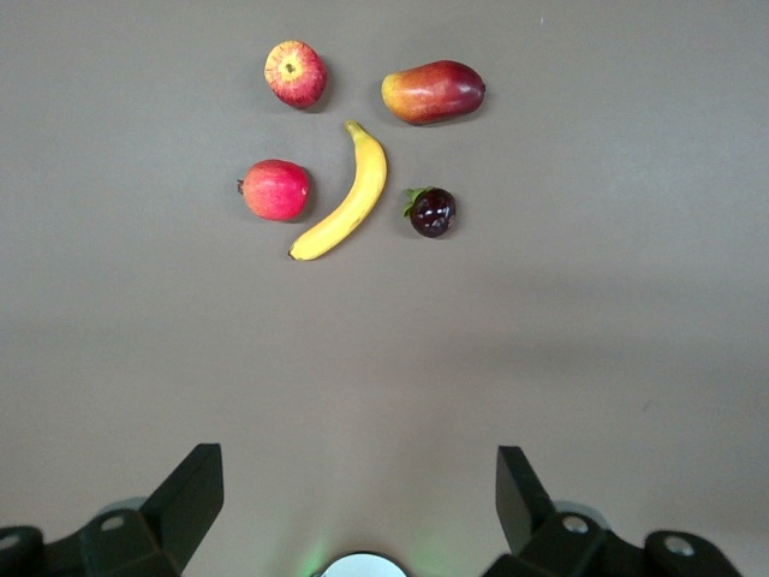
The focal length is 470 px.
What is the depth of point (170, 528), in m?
0.117
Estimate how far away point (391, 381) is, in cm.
66.0
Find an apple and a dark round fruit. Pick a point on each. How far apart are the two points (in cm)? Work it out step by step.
Apple: at (294, 69), depth ≈ 53.1 cm
Dark round fruit: at (434, 209), depth ≈ 56.5 cm
Gap in the image plane ≈ 22.5 cm
Depth gap = 56.5 - 53.1 = 3.4 cm
Straight-line distance = √(gap in the image plane² + depth gap²) = √(22.5² + 3.4²) = 22.8 cm
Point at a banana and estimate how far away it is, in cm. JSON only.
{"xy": [349, 215], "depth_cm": 58.2}
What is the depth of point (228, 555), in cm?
72.6
